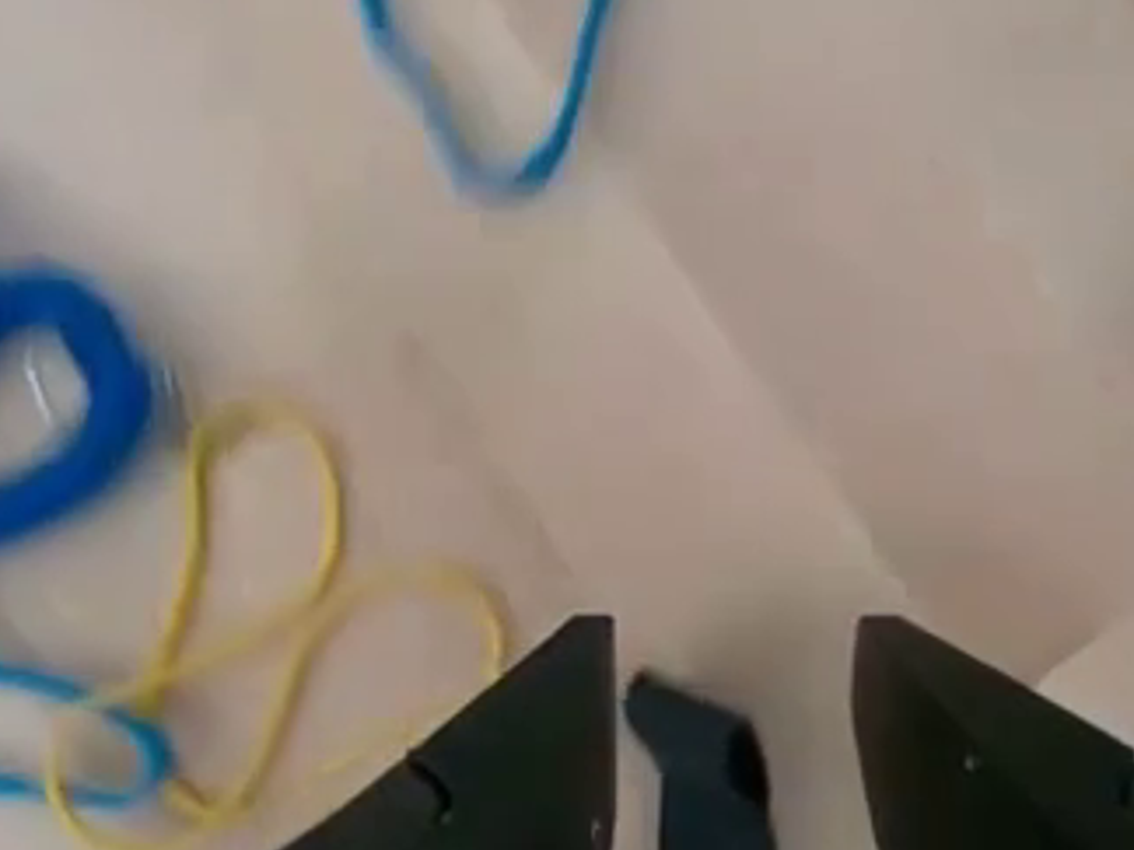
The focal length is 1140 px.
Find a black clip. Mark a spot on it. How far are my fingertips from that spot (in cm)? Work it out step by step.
Where the fingertips would meet: at (753, 667), depth ≈ 10.9 cm
Black clip: at (705, 820), depth ≈ 19.1 cm
Ahead = object depth − fingertip depth = 19.1 − 10.9 = 8.2 cm
Right of the fingertips ≈ 0.0 cm
Down from the fingertips ≈ 4.0 cm
Distance = √(ahead² + right² + down²) = √(8.2² + 0.0² + 4.0²) = 9.1 cm
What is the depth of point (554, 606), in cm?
20.3
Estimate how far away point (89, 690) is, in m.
0.206
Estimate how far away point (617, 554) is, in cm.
20.3
